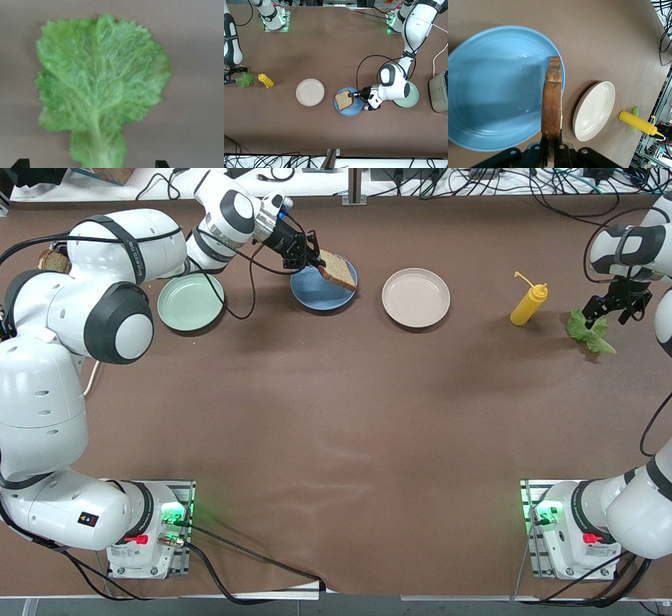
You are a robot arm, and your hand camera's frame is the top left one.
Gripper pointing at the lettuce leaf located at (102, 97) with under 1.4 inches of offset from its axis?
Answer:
no
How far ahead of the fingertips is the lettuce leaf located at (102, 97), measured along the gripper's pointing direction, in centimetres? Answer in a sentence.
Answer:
The fingertips would draw level with the lettuce leaf located at (102, 97) after a forward move of 2.1 centimetres.
